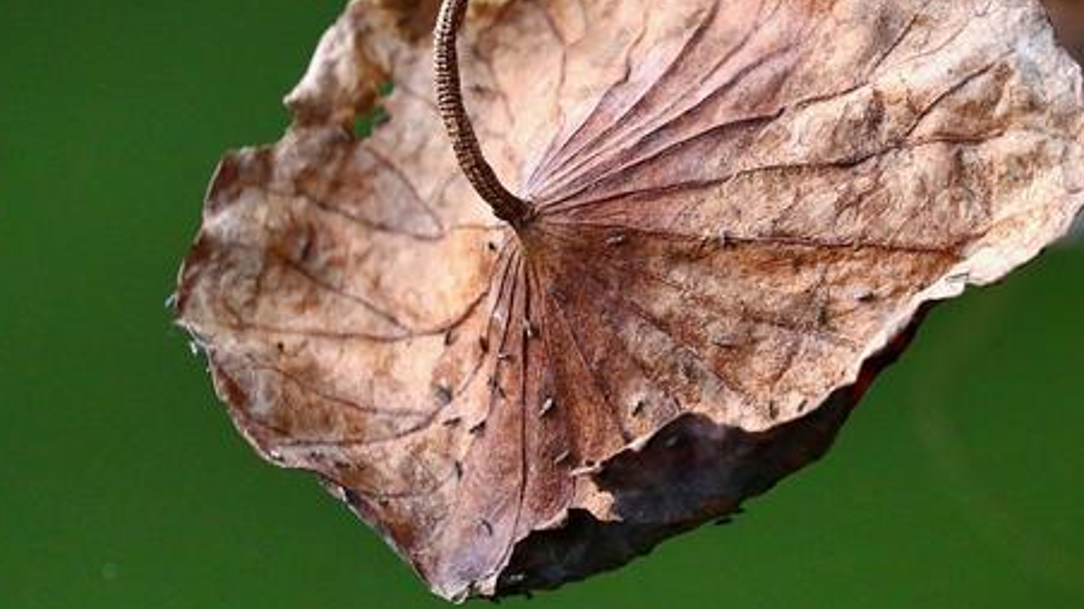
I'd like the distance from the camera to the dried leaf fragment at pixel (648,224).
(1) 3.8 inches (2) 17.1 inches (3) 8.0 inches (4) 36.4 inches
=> 4
